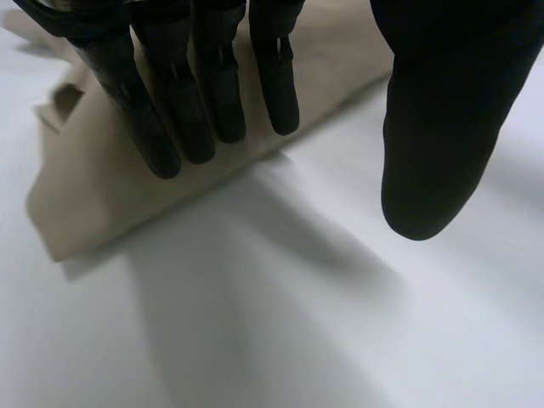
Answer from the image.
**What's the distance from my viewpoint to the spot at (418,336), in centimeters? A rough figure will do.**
15 cm.

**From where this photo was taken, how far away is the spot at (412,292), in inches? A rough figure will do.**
6 in.

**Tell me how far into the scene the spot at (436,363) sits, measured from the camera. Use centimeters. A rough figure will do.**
15 cm.

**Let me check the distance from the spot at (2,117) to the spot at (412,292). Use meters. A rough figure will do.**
0.31 m.

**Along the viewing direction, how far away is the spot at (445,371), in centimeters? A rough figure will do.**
14 cm.

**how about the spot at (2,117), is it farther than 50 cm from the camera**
No.

